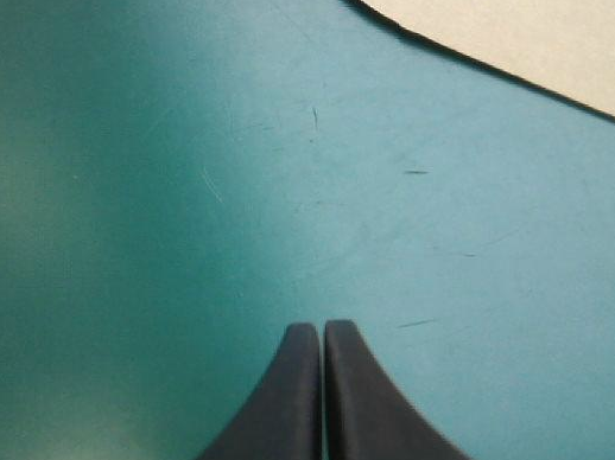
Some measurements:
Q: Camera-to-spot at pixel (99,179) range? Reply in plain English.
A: The camera's distance to the spot at pixel (99,179) comes out to 0.234 m.
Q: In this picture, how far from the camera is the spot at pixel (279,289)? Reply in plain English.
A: The distance between the lens and the spot at pixel (279,289) is 0.218 m.
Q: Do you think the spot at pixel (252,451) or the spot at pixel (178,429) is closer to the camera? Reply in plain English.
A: Measured from the camera, the closer of the spot at pixel (252,451) and the spot at pixel (178,429) is the spot at pixel (252,451).
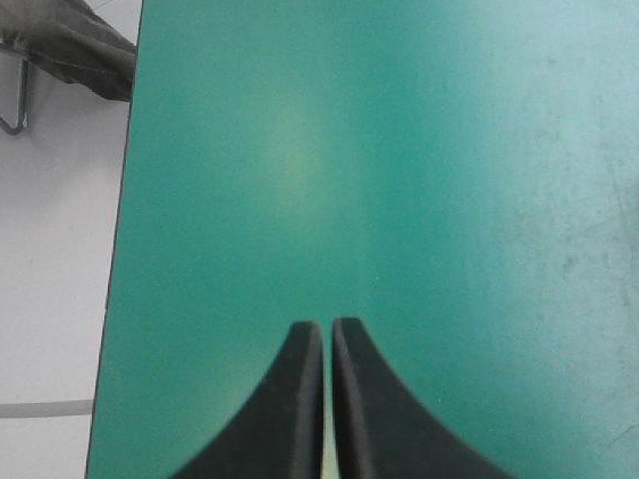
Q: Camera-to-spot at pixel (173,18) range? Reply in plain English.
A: The camera's distance to the spot at pixel (173,18) comes out to 0.460 m.
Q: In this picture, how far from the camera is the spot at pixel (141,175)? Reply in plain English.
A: The distance between the lens and the spot at pixel (141,175) is 0.424 m.
